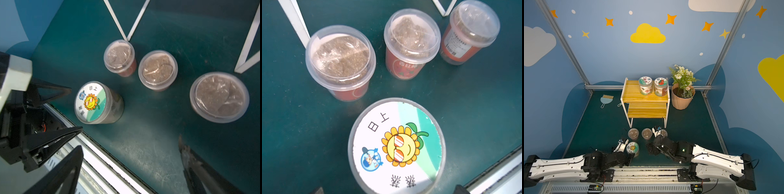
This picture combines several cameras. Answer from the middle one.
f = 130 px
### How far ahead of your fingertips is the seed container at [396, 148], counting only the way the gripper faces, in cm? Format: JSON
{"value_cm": 2.0}

